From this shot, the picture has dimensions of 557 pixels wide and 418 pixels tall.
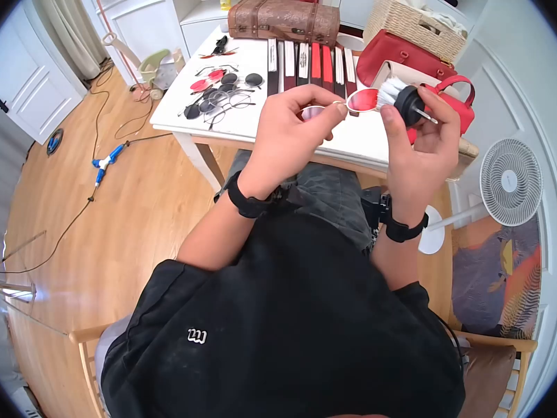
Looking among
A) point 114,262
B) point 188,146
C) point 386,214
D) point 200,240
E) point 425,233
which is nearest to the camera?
point 386,214

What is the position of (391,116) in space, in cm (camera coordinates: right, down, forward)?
(11.4, -9.3, 17.9)

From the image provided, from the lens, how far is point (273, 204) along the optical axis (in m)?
0.290

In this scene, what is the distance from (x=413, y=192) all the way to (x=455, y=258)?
1475 millimetres

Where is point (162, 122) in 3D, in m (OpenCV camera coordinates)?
(-0.301, -0.226, 0.464)

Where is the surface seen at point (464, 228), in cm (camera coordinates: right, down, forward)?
(131.5, 14.5, 107.6)

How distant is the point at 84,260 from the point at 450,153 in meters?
1.638

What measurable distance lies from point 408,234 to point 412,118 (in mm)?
152

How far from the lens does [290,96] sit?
212 mm

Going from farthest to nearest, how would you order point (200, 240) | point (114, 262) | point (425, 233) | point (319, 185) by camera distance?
point (425, 233) → point (114, 262) → point (319, 185) → point (200, 240)

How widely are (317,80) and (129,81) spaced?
5.573ft

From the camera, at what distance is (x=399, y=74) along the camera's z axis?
34.5cm

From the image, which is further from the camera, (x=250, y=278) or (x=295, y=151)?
(x=250, y=278)

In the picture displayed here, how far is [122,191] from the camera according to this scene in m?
1.062

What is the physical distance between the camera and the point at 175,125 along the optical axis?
0.463 meters

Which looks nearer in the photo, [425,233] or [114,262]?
[114,262]

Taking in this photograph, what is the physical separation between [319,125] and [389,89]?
0.092 metres

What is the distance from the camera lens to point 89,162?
1041mm

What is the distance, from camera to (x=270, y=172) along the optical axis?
234 millimetres

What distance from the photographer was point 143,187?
1101 mm

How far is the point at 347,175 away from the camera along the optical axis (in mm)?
588

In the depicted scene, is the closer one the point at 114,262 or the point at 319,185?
the point at 319,185

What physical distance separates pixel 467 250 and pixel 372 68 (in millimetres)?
1338
